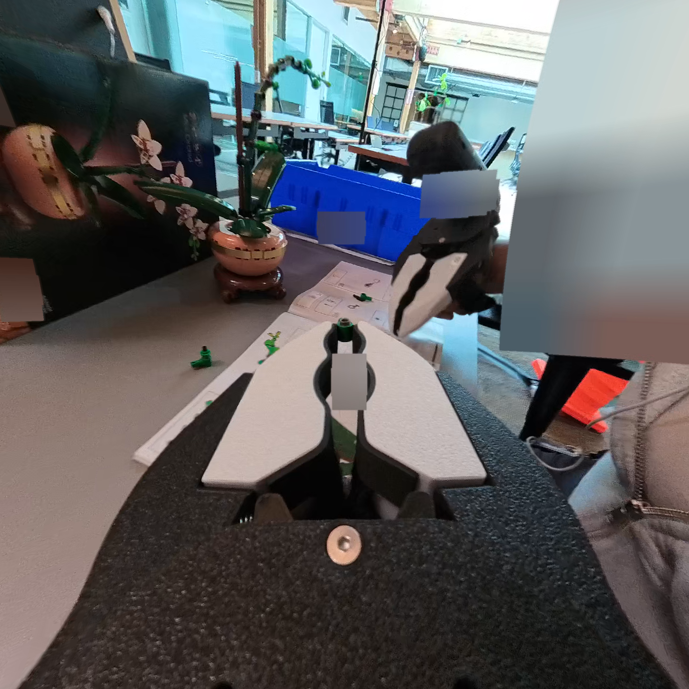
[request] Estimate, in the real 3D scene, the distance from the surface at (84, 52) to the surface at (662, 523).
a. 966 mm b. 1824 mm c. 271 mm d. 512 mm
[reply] d
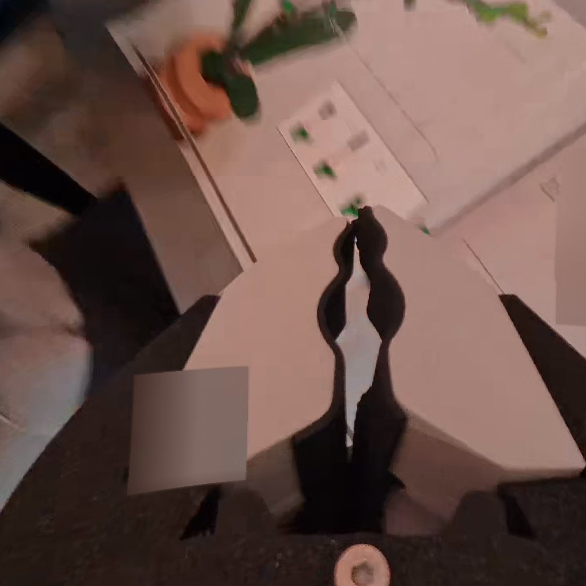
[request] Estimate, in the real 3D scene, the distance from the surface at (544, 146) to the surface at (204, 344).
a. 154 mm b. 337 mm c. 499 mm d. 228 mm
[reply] a
